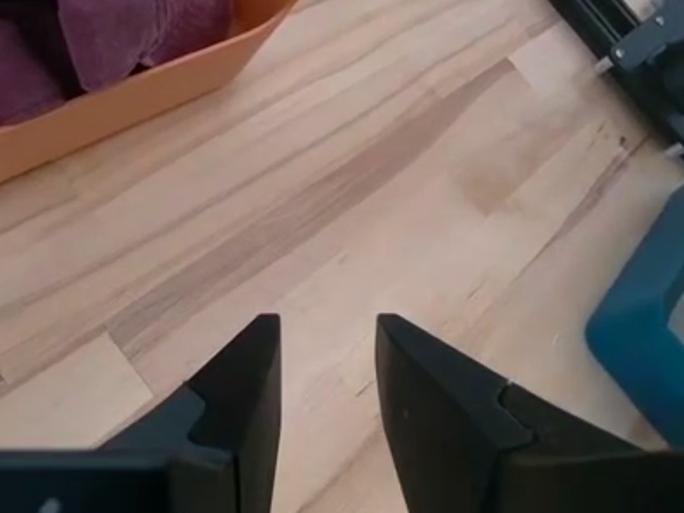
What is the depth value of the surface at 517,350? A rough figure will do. 0.41 meters
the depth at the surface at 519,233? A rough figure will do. 0.45 meters
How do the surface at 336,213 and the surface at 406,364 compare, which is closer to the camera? the surface at 406,364
